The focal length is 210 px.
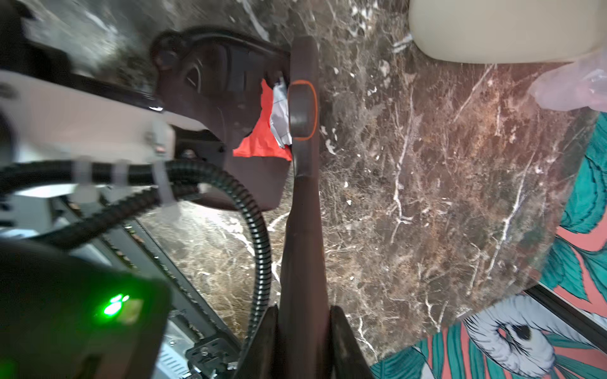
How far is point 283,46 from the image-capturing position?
214 mm

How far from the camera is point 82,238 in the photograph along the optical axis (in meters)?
0.083

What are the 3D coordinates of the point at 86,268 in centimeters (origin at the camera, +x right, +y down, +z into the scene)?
(-6.7, 2.1, 6.6)

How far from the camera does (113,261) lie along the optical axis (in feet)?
0.871

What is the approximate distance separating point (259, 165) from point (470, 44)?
0.232 m

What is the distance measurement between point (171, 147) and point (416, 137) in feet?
0.965

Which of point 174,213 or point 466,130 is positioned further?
point 466,130

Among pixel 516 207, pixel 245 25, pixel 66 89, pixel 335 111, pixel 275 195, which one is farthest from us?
pixel 516 207

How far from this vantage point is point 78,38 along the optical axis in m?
0.178

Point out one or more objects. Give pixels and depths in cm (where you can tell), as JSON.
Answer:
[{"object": "dustpan", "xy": [214, 108], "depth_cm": 21.7}, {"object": "dark brown brush", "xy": [302, 111]}, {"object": "red paper scrap", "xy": [263, 141], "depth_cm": 24.2}]

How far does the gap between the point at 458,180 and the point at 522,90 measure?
0.138m

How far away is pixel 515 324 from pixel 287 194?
737mm

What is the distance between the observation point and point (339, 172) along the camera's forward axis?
289 millimetres

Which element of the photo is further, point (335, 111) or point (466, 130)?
point (466, 130)

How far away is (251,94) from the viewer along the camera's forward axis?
0.221 m

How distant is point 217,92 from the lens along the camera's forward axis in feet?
0.699

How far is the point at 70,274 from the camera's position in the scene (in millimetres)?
62

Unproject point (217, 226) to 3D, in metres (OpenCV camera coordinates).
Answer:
(-0.110, 0.036, 0.280)
